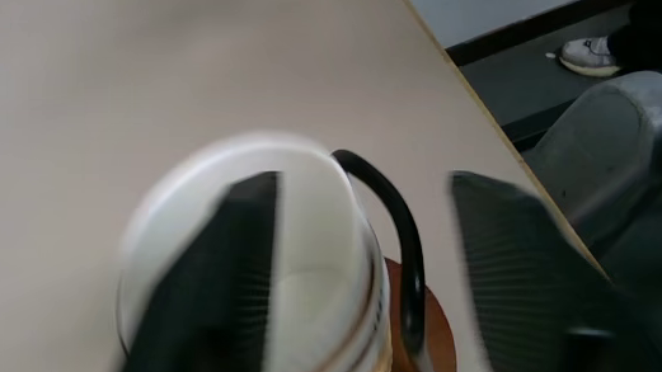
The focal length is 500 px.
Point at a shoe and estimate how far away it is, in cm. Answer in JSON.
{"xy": [586, 57], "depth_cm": 123.1}
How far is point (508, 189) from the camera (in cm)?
8.7
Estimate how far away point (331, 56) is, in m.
0.36
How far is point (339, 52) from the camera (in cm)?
35.7
